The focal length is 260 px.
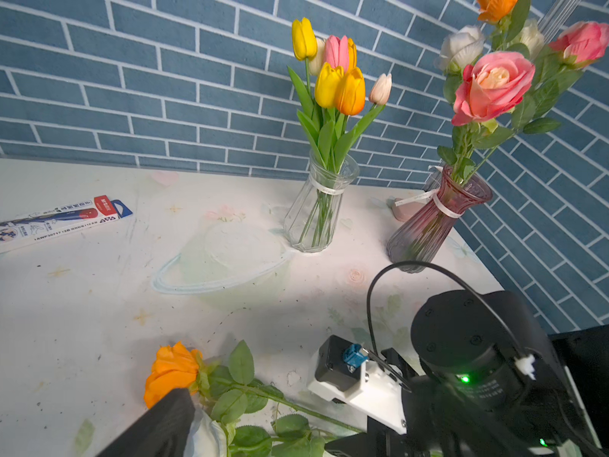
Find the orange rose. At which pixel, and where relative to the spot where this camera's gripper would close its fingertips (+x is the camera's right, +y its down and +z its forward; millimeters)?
(171, 370), offset (-148, 89, 184)

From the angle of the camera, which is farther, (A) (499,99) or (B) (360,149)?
(B) (360,149)

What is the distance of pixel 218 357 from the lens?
1.144 ft

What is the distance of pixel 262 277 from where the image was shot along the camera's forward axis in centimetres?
45.9

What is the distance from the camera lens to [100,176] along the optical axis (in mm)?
503

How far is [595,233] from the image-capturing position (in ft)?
1.769

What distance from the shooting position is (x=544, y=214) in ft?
2.038

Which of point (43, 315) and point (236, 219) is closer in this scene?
point (43, 315)

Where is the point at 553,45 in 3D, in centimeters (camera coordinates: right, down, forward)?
(42.3, -29.0, 44.3)

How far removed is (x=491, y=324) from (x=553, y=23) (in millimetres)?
831

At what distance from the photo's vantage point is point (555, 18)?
61.1 centimetres

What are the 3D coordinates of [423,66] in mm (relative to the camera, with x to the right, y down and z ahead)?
(284, -357, 622)

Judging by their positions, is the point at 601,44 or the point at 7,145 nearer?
the point at 601,44

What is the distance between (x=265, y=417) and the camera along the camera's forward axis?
1.036ft

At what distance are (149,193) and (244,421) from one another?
42.1 cm

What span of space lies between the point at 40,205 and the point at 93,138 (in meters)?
0.163

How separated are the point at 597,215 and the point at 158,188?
929 mm

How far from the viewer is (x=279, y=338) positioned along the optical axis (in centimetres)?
39.2
